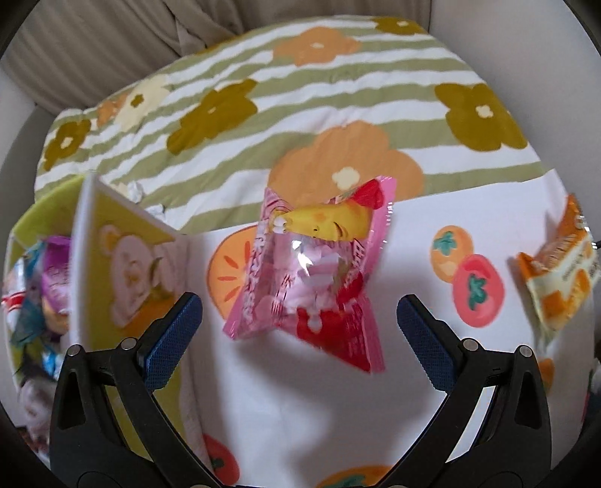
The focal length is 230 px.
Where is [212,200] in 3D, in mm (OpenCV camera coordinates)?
(-188, -69, 468)

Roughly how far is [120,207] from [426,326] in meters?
0.20

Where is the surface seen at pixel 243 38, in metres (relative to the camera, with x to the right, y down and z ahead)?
(-0.247, -0.841, 0.714)

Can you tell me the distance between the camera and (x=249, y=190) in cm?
46.9

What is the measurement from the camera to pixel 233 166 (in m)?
0.50

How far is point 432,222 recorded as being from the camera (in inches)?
7.50

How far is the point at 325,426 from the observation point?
0.473ft

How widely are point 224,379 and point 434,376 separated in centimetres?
18.1

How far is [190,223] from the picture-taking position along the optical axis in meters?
0.46

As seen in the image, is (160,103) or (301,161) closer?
(301,161)

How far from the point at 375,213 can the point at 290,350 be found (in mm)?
131

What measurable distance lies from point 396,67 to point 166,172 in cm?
75.6

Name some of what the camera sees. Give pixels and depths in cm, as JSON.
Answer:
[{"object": "yellow box", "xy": [124, 263], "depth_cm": 12.7}, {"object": "pink snack packet", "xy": [316, 274], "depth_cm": 12.7}, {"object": "white fruit-print cloth", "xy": [301, 413], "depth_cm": 15.3}]

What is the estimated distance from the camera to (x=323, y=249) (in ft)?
0.41

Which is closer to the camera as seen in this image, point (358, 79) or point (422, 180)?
point (422, 180)

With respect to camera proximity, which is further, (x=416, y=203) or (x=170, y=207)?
(x=170, y=207)

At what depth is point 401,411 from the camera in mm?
138

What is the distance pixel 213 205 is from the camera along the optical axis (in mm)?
463
